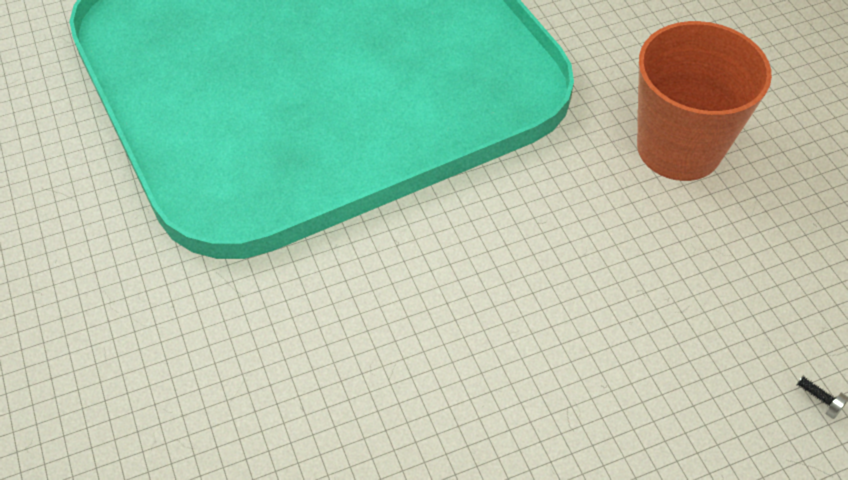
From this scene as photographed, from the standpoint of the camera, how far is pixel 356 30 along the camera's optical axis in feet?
2.476

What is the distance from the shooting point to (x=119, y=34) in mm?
752

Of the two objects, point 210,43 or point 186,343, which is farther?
point 210,43

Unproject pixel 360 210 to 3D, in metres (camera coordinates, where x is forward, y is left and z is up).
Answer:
(0.655, 0.041, 0.019)

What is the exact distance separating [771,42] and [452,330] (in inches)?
13.51

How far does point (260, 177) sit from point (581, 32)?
0.266 metres

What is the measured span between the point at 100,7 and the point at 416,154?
27.9 cm

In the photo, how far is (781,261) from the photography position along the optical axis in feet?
2.094

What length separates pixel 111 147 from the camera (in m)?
0.692

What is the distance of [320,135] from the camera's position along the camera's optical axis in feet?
2.279

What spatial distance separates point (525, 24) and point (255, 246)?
0.895 ft

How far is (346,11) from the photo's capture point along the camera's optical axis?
76.7 centimetres

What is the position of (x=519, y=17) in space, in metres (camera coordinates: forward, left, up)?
(0.761, -0.071, 0.166)

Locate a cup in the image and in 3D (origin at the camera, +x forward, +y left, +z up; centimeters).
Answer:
(699, 82), at (68.1, -18.4, 10.5)

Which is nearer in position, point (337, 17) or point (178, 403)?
point (178, 403)

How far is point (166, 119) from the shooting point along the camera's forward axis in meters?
0.703

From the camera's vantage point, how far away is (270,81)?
0.724 metres

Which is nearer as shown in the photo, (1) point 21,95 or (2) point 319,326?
(2) point 319,326
